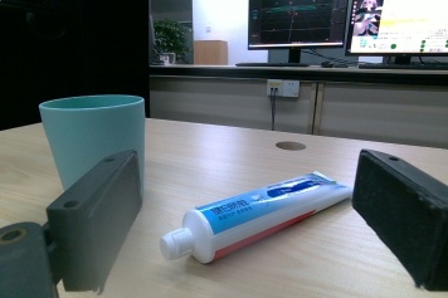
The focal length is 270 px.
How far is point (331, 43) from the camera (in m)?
1.628
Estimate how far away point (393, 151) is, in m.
0.427
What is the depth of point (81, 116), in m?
0.205
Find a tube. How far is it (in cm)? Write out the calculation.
Location: (227, 224)
Edge pixels: (245, 193), (263, 237)
Size in the image = sqrt((263 - 245)**2 + (237 - 193)**2) = 48 px
True size ~ 3.5 cm
Depth = focal length * true size / size in the image = 270 * 3.5 / 48 = 19.7 cm
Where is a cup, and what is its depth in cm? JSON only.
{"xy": [93, 125], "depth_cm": 21.0}
